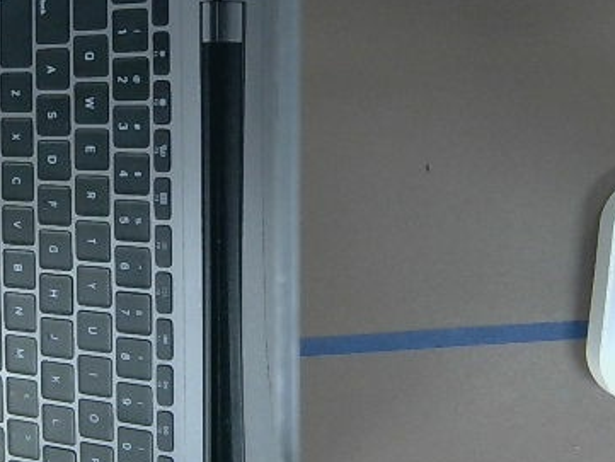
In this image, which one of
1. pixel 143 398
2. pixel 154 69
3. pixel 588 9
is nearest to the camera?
pixel 154 69

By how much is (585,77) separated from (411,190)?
0.10 metres

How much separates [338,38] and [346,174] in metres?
0.07

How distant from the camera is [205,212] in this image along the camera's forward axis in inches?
13.09

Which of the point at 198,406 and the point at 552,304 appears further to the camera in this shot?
the point at 552,304

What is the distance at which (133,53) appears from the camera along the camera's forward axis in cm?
35.5

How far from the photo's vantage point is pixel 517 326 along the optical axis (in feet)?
1.42

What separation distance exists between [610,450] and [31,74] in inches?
14.09

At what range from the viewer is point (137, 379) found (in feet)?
1.24

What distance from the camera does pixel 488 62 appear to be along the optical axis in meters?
0.41

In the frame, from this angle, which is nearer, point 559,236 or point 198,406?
point 198,406

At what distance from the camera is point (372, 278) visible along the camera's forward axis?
41.6 cm

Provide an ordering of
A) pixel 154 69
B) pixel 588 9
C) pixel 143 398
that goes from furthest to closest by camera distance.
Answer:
pixel 588 9 → pixel 143 398 → pixel 154 69

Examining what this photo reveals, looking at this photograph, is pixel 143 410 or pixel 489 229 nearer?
pixel 143 410

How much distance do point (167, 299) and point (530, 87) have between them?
21.2 cm

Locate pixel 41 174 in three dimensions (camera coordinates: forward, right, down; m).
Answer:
(0.369, -0.128, -0.027)

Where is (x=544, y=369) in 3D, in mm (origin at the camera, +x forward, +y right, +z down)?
(437, 123, 71)

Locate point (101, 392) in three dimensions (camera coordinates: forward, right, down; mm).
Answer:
(382, -100, 79)

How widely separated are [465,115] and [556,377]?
0.15m

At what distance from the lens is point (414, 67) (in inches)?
15.94

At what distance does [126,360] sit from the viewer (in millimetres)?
377

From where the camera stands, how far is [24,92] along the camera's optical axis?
36.6cm

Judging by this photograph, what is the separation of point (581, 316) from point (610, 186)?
0.226ft
